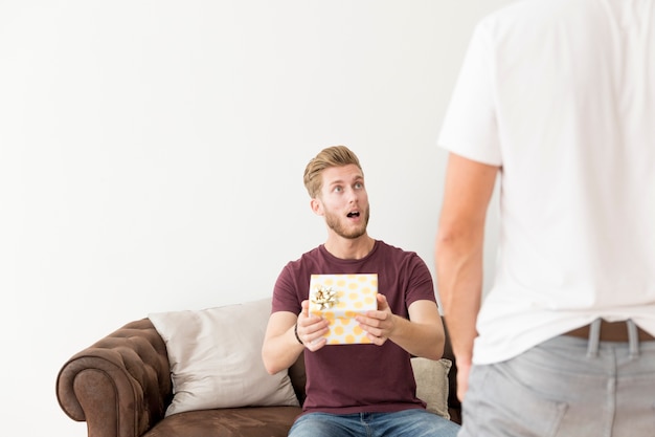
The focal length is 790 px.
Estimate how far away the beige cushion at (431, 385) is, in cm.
311.7
